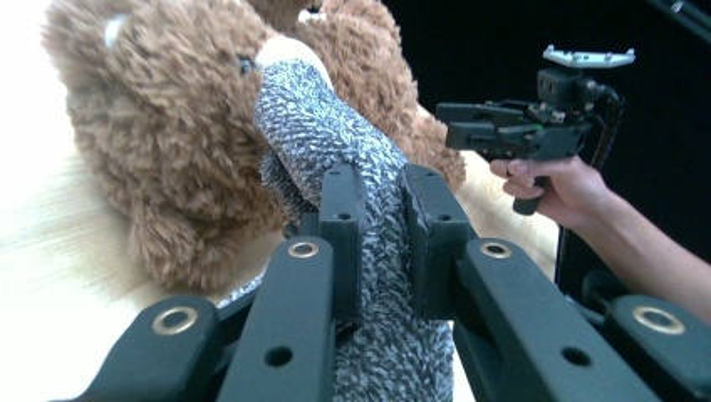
The grey cloth at (334,143) and the bear at (158,134) are 0.09 meters apart.
Between the bear at (158,134) and the grey cloth at (334,143), the greater distance from the camera belongs to the bear.
Relative to the camera, the spot at (693,193) sits at a depth of 1.07 meters.
Of the spot at (94,99) and the spot at (433,186), the camera is closer to the spot at (433,186).
The camera sees the spot at (612,41) at a depth of 1.04 meters.
The distance from the camera to the spot at (195,206) is 0.17 meters.
Looking through the camera, the spot at (197,206) is about 0.17 meters away.
